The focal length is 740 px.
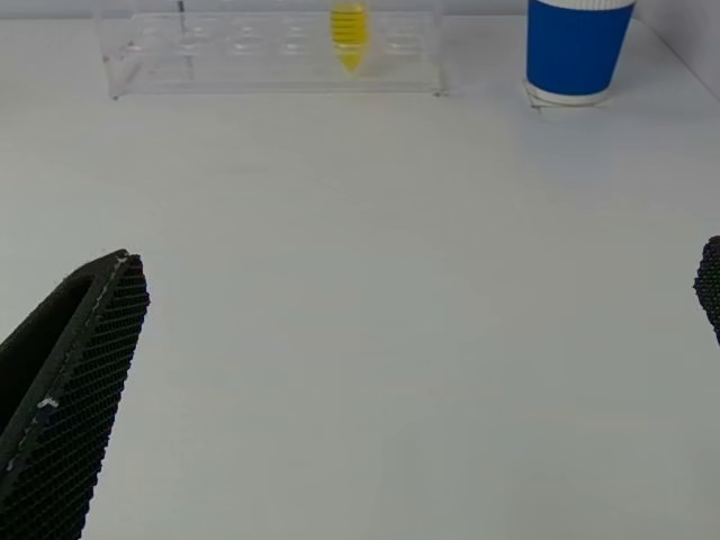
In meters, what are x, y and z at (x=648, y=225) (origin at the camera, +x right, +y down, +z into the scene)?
(0.154, -0.023, 0.389)

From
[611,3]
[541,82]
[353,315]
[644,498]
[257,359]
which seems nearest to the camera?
[644,498]

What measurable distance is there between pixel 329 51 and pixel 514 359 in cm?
30.6

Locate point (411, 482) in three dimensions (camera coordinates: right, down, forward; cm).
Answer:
(1.8, 7.6, 25.9)

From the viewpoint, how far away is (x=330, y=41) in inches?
20.75

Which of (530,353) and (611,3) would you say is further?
(611,3)

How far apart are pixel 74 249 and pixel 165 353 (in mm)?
100

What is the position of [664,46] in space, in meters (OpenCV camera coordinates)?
(0.247, -0.181, 0.597)

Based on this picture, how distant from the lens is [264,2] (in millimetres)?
665

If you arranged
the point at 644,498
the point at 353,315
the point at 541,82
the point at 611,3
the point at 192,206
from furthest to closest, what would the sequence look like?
1. the point at 541,82
2. the point at 611,3
3. the point at 192,206
4. the point at 353,315
5. the point at 644,498

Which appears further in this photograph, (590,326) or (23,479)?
(590,326)

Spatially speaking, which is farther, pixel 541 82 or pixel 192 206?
pixel 541 82

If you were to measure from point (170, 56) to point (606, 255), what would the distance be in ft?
1.12

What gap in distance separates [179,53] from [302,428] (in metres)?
0.35

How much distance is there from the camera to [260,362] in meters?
0.31

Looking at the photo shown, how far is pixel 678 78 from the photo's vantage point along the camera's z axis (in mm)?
547

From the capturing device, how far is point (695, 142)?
465 mm

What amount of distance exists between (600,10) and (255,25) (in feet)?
0.76

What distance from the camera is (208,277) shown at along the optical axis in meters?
0.36

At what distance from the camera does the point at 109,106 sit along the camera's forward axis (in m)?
0.51

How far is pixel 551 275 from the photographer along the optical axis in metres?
0.35

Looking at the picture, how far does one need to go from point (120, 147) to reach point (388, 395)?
0.877ft

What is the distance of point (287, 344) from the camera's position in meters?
0.32
